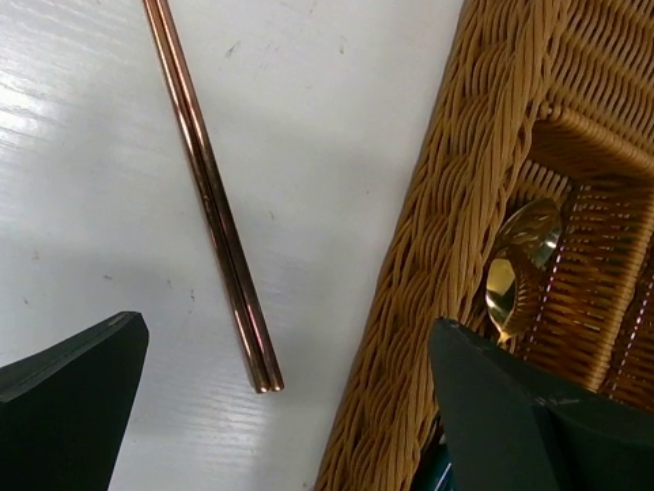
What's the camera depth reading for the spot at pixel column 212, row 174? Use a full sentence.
Along the camera's viewing axis, the spot at pixel column 212, row 174 is 21.8 centimeters out.
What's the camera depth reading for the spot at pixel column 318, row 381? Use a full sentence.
Along the camera's viewing axis, the spot at pixel column 318, row 381 is 26.1 centimeters out.
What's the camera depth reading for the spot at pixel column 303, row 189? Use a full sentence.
Along the camera's viewing axis, the spot at pixel column 303, row 189 is 24.1 centimeters out.
